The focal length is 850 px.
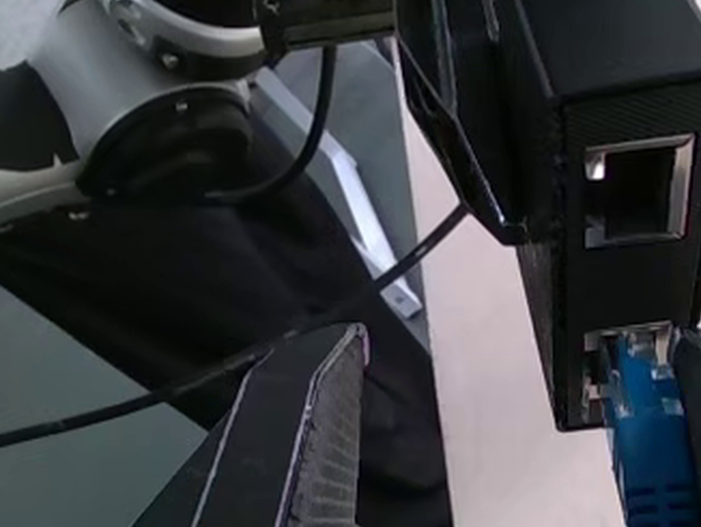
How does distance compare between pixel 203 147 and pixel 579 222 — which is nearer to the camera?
pixel 579 222

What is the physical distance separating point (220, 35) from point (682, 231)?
0.611 ft

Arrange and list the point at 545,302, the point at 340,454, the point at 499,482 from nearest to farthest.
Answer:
the point at 340,454 → the point at 545,302 → the point at 499,482

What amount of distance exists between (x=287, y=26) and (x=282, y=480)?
13.1 centimetres

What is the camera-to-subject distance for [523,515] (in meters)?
0.268

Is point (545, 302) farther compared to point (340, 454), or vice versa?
point (545, 302)

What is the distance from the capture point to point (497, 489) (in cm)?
28.1

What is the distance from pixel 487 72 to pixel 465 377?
0.207m

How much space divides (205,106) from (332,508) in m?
0.220

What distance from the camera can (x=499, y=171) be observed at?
0.408ft

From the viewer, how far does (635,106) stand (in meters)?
0.098

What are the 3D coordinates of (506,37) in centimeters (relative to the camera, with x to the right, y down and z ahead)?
(2.2, -3.1, 11.8)

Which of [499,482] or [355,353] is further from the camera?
[499,482]

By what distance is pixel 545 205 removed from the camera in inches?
4.39

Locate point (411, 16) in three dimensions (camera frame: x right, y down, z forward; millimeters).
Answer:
(10, -39, 135)

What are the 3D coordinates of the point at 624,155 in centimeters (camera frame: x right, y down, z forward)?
(3.5, -1.4, 10.6)

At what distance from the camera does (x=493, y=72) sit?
4.91 inches

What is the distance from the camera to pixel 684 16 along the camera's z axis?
104 millimetres

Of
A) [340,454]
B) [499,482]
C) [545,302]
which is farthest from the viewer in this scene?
[499,482]

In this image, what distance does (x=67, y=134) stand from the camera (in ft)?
0.926

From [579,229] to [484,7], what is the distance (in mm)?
39

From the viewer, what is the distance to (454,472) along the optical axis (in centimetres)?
29.8

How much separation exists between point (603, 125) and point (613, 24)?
1.5 cm
